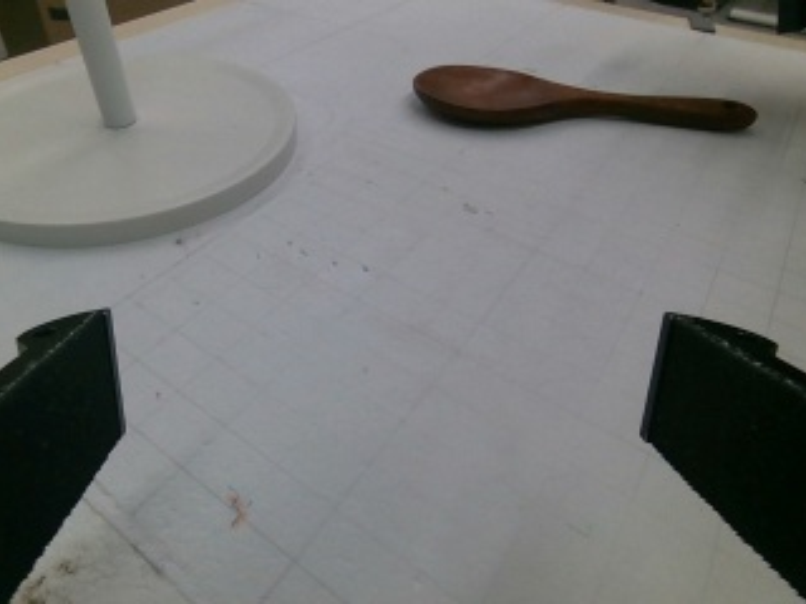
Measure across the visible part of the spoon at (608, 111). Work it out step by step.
Real span ≈ 21.2 cm
Edge pixels: (413, 87), (743, 129)
Apparent span = sqrt((743 - 413)^2 + (129 - 87)^2) = 333 px
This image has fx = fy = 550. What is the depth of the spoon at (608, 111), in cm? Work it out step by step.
Distance = focal length * real span / apparent span = 550 * 21.2 / 333 = 35.0 cm
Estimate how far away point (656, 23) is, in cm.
50.2
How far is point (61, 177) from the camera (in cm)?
27.8
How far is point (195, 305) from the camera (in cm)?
22.8
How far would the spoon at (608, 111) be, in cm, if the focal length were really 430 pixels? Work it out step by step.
Distance = focal length * real span / apparent span = 430 * 21.2 / 333 = 27.4 cm
